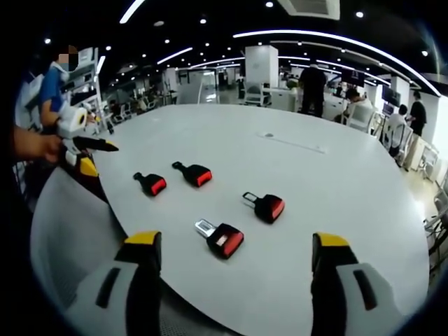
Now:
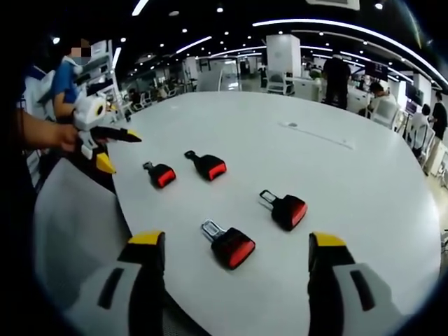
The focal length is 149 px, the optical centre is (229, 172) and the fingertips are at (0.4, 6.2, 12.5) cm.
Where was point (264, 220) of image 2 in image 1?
[248, 216]
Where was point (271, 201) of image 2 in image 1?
[253, 201]
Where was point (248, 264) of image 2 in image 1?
[239, 254]
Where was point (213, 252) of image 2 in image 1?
[208, 245]
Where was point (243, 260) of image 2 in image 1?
[235, 250]
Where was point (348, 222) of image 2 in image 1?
[324, 215]
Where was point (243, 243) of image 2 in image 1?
[234, 235]
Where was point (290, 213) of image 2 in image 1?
[271, 209]
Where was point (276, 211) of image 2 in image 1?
[257, 208]
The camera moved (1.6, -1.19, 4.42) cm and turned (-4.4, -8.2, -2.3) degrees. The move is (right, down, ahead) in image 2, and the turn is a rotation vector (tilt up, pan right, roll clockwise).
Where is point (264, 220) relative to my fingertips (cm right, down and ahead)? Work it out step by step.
In image 1: (248, 216)
Lens distortion: small
Corrected for the turn = (248, 216) rotated by (4.4, 8.2, 2.3) degrees = (268, 206)
Disparity in y = 206 − 220 = -14 px
Pixels from centre = 206 − 172 = 34 px
Depth = (focal length × move down − pixels from centre × move ahead) / disparity = (149 × (-1.19) − 34 × 4.42) / (-14) = (-177.31 − 150.28) / (-14) = -327.59 / (-14) = 23.4 cm
Right of the camera ≈ 5.8 cm
Down from the camera ≈ 8.0 cm
Offset = (right, down, depth) − fingertips = (5.8, 8.0, 23.4) − (0.4, 6.2, 12.5) = (5.4, 1.8, 10.9) cm
Would closing now pinch that exact spot? no
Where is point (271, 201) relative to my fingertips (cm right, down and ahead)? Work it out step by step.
In image 1: (253, 201)
Lens distortion: small
Corrected for the turn = (253, 201) rotated by (4.4, 8.2, 2.3) degrees = (274, 191)
Disparity in y = 191 − 201 = -10 px
Pixels from centre = 191 − 172 = 19 px
Depth = (focal length × move down − pixels from centre × move ahead) / disparity = (149 × (-1.19) − 19 × 4.42) / (-10) = (-177.31 − 83.98) / (-10) = -261.29 / (-10) = 26.1 cm
Right of the camera ≈ 7.7 cm
Down from the camera ≈ 5.5 cm
Offset = (right, down, depth) − fingertips = (7.7, 5.5, 26.1) − (0.4, 6.2, 12.5) = (7.3, -0.7, 13.6) cm
Would closing now pinch that exact spot? no
